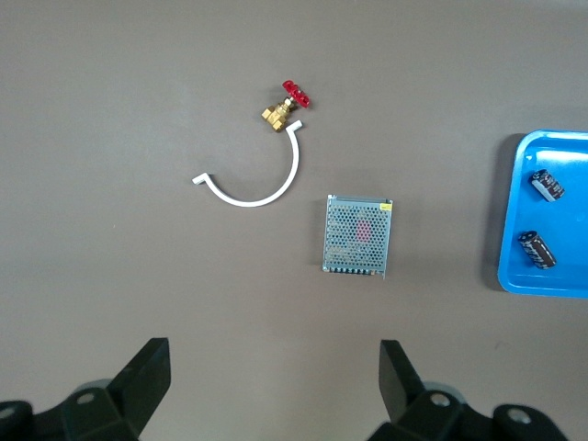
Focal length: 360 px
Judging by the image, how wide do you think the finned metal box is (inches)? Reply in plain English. I'd put it at 4.0 inches.
